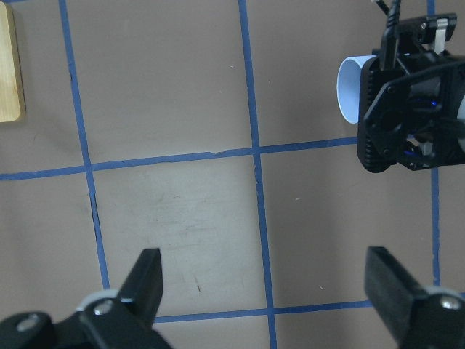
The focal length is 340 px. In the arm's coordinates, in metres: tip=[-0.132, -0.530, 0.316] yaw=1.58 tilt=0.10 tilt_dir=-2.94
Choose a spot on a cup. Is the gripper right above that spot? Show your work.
Cup: at (349, 74)
Spot straight below the gripper: (256, 176)
Offset right in the picture ≈ 0.114 m
Offset up in the picture ≈ 0.128 m
Picture right, in the arm's axes = (cos(yaw), sin(yaw)) = (cos(1.58), sin(1.58)) = (-0.009, 1.000)
Picture up, in the arm's axes = (-sin(yaw), cos(yaw)) = (-1.000, -0.009)
Move = offset right × picture right + offset up × picture up = 0.114 × (-0.009, 1.000) + 0.128 × (-1.000, -0.009) = (-0.129, 0.113) m
New position = tip + move = (-0.132, -0.530) + (-0.129, 0.113) = (-0.261, -0.417) m
Length of the move = √((-0.129)² + 0.113²) = 0.171 m
Lined up (within 0.02 m)? 0.171 ≥ 0.02, so no
